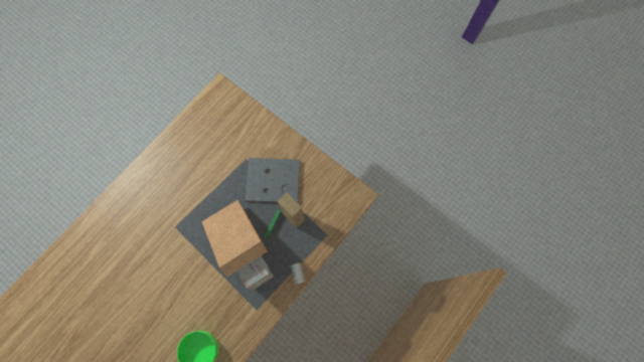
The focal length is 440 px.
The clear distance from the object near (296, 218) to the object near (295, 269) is 9.4 centimetres.
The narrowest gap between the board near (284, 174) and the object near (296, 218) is 1.0 centimetres.
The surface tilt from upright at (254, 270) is 90 degrees.
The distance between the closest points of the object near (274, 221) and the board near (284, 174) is 2.3 centimetres.
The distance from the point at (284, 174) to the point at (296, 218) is 17.5 centimetres.
